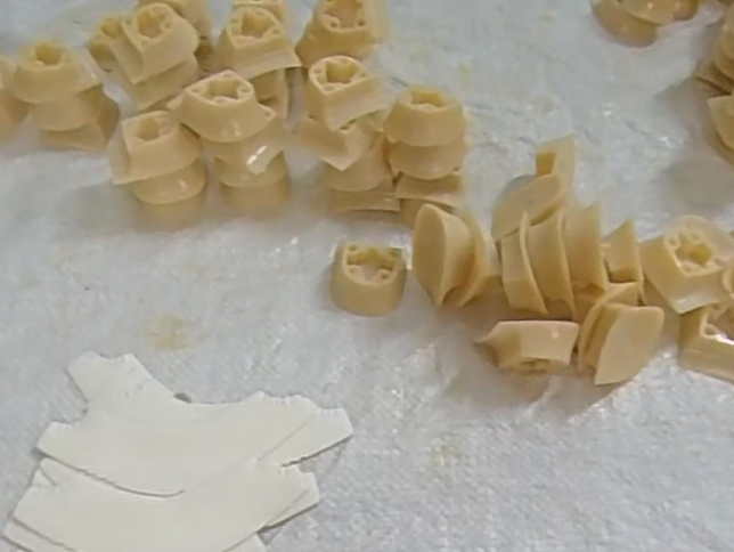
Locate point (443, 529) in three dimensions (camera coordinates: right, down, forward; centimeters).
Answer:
(3.3, 11.0, 31.8)

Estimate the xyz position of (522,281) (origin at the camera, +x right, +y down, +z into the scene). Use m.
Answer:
(0.074, 0.002, 0.348)

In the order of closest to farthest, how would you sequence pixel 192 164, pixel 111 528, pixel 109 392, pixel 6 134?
1. pixel 111 528
2. pixel 109 392
3. pixel 192 164
4. pixel 6 134

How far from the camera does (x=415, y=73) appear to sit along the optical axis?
0.493m

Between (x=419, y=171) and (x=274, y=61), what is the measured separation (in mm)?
107

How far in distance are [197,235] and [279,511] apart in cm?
16.2

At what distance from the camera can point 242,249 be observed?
1.308 ft

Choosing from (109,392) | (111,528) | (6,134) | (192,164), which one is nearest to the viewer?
(111,528)

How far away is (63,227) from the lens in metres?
0.398

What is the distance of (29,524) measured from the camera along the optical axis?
0.996ft

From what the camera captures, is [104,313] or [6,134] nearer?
[104,313]

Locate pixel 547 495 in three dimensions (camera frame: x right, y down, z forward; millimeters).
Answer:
(81, 99, 330)

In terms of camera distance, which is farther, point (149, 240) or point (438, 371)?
point (149, 240)

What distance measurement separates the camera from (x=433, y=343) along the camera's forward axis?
369 millimetres

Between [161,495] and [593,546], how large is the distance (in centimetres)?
18.7

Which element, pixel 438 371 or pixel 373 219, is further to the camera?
pixel 373 219

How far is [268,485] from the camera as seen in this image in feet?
1.047

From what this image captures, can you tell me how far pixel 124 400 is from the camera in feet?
1.116

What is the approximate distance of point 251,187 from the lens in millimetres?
418

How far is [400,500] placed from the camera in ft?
1.063

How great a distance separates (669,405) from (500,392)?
83mm

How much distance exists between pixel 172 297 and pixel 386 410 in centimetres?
12.5

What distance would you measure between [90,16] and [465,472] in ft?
1.237
